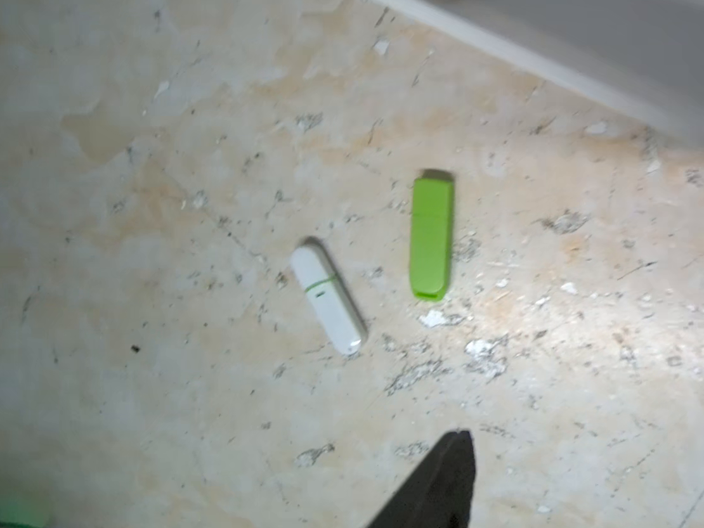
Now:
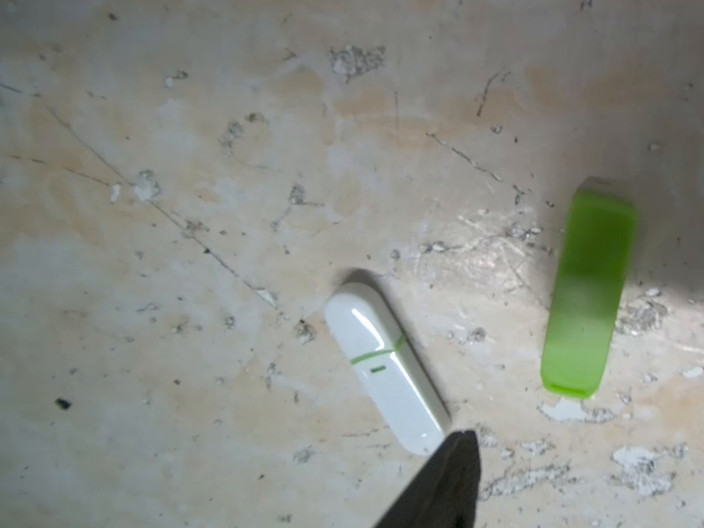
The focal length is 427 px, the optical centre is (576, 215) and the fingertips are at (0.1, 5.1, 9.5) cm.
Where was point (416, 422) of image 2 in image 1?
[346, 335]
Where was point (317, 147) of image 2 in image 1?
[289, 168]
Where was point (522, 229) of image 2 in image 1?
[397, 203]
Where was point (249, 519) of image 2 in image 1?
[243, 429]
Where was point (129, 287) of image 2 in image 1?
[184, 262]
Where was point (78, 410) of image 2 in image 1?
[143, 353]
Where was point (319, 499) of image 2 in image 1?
[288, 407]
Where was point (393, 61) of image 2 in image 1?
[327, 119]
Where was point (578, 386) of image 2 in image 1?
[433, 291]
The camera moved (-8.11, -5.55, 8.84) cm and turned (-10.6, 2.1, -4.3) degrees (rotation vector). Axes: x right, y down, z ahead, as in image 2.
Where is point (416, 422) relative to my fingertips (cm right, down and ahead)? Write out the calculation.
In image 1: (346, 335)
Lens distortion: small
Corrected for the turn = (346, 335) rotated by (10.6, -2.1, 4.3) degrees = (327, 237)
Parallax in y = 237 - 422 = -185 px
Pixels from centre = 237 - 215 = 22 px
Depth = (focal length · move down - pixels from centre · move ahead) / parallax = (427 · (-5.55) - 22 · 8.84) / (-185) = (-2369.85 - 194.48) / (-185) = -2564.33 / (-185) = 13.9 cm
Right of the camera ≈ -5.2 cm
Down from the camera ≈ 6.3 cm
From the fingertips = (right, down, depth) - fingertips = (-5.2, 6.3, 13.9) - (0.1, 5.1, 9.5) = (-5.3, 1.2, 4.4) cm
If I closed now, would that point be between the fingertips? no
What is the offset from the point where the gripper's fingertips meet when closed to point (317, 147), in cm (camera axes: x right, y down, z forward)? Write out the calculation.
In image 1: (289, 168)
Lens distortion: small
Corrected for the turn = (289, 168) rotated by (10.6, -2.1, 4.3) degrees = (260, 59)
Parallax in y = 59 - 147 = -88 px
Pixels from centre = 59 - 215 = -156 px
Depth = (focal length · move down - pixels from centre · move ahead) / parallax = (427 · (-5.55) - (-156) · 8.84) / (-88) = (-2369.85 - (-1379.04)) / (-88) = -990.81 / (-88) = 11.3 cm
Right of the camera = (x - centre x) · depth / focal length = (317 - 576) · 11.3 / 427 = -6.9 cm
Down from the camera = (y - centre y) · depth / focal length = (147 - 215) · 11.3 / 427 = -1.8 cm
From the fingertips = (right, down, depth) - fingertips = (-6.9, -1.8, 11.3) - (0.1, 5.1, 9.5) = (-7.0, -6.9, 1.8) cm
If I closed now, would that point be between the fingertips? no
